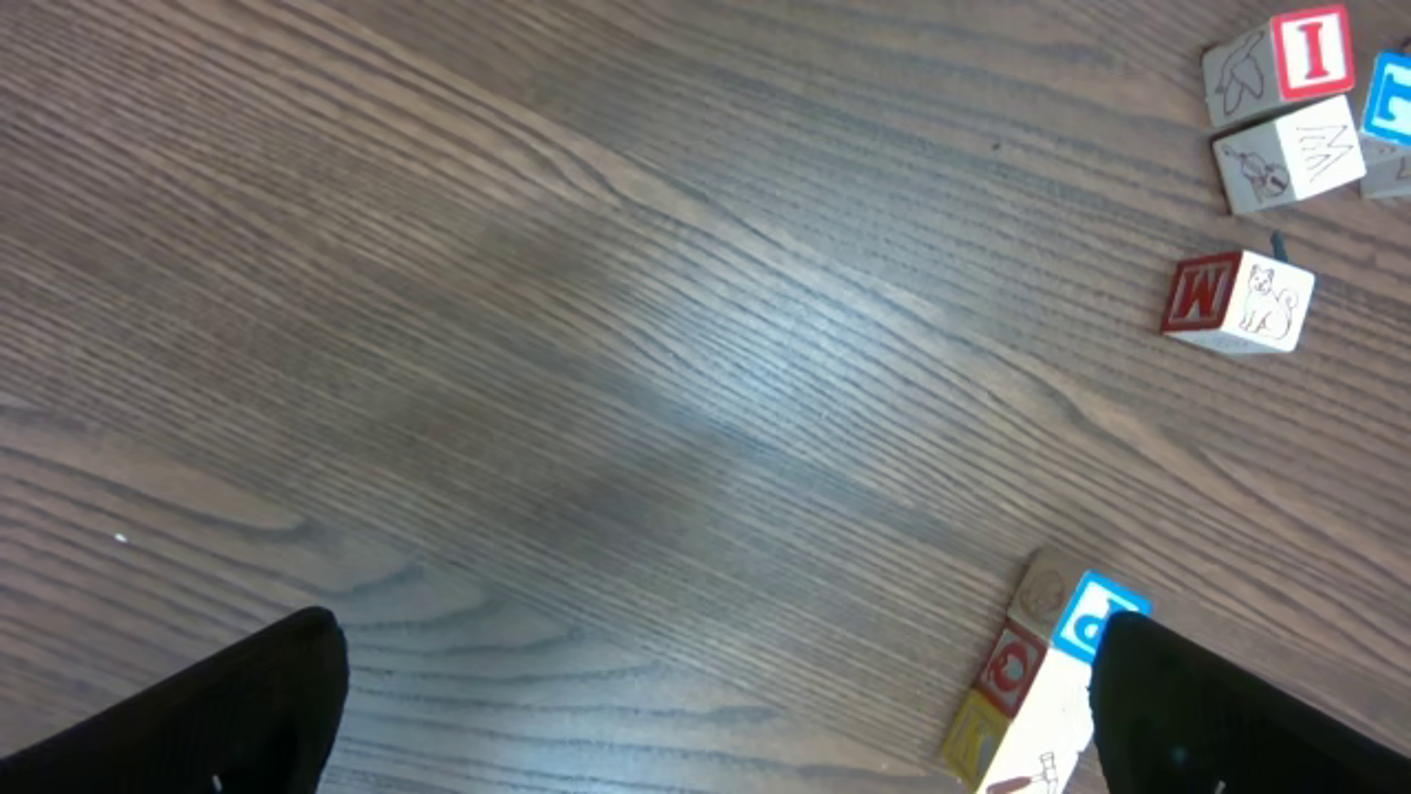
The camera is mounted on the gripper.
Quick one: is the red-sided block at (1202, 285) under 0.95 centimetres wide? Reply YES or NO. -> NO.
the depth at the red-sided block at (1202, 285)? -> About 26.5 centimetres.
